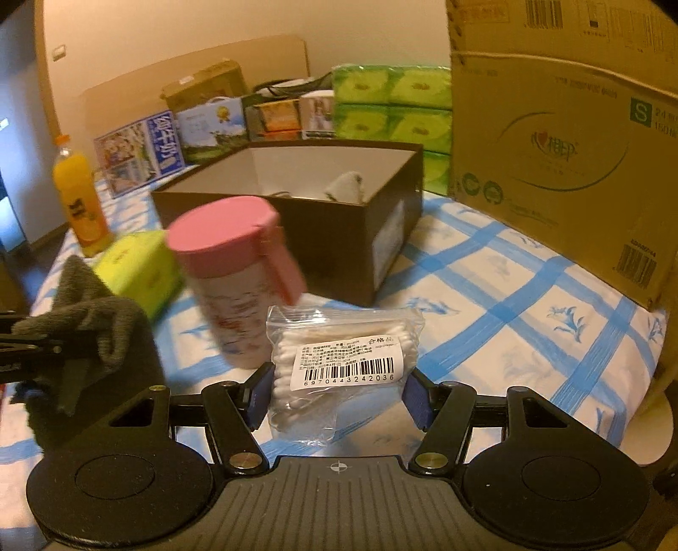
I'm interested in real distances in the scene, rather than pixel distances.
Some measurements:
Straight-line distance, the point at (484, 265) to the point at (93, 252)?
0.730 m
At what distance from the camera does the point at (484, 265) appear?
0.377 m
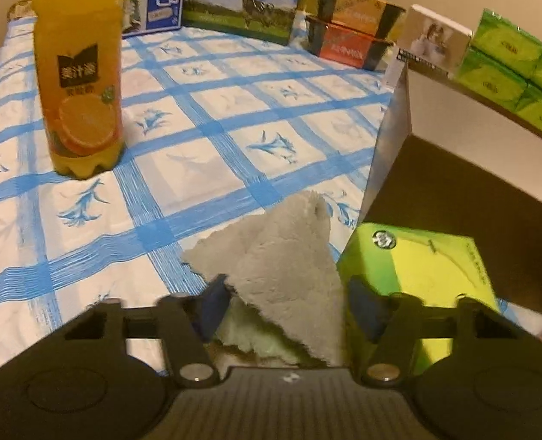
Straight-line distance, the point at (51, 246) to the point at (321, 179)?
0.273 m
At what distance from the camera does the point at (164, 244) appear?
0.246 m
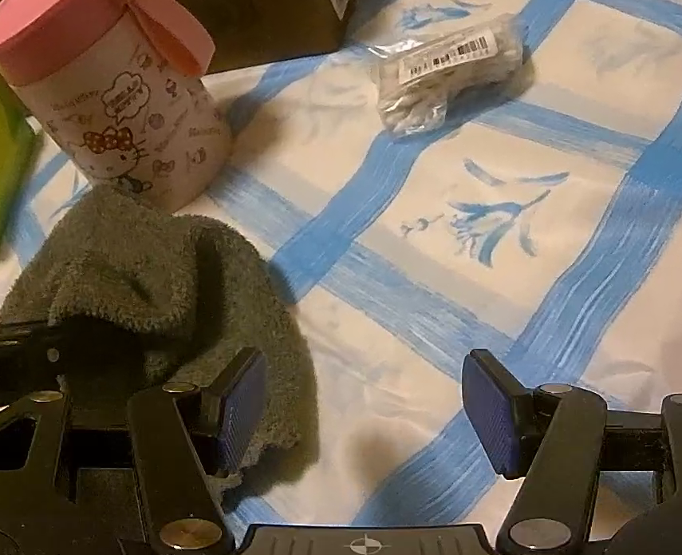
Straight-line distance, the point at (98, 83) to the point at (420, 258)?
0.169 m
At what distance from the camera does the point at (145, 12) appear?
0.248 m
